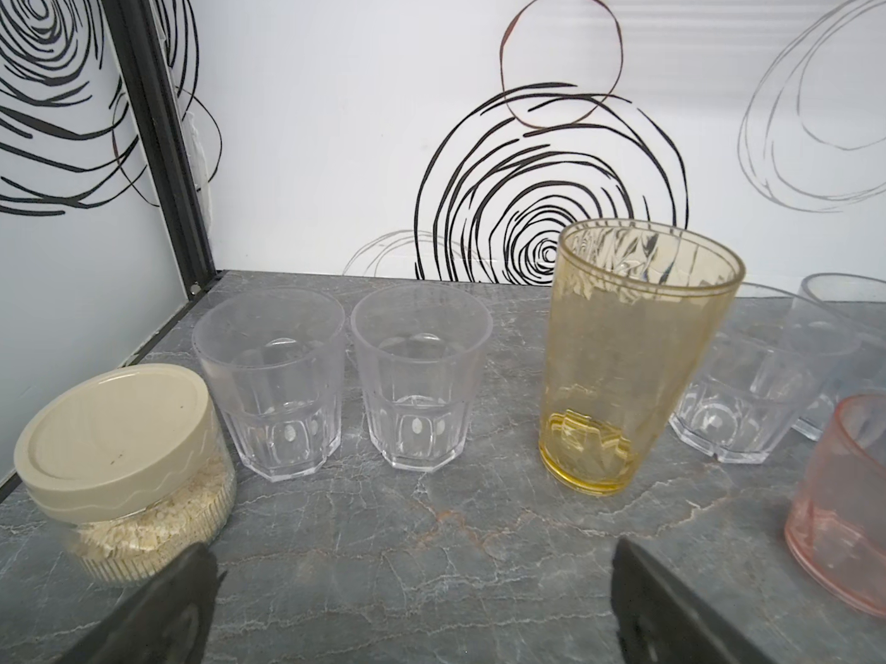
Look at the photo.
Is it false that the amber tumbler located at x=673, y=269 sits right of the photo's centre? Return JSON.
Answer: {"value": "no"}
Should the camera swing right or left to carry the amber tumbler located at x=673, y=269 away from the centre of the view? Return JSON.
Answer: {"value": "left"}
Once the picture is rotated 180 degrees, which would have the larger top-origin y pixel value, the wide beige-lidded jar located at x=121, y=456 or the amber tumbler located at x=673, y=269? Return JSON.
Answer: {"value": "the amber tumbler"}
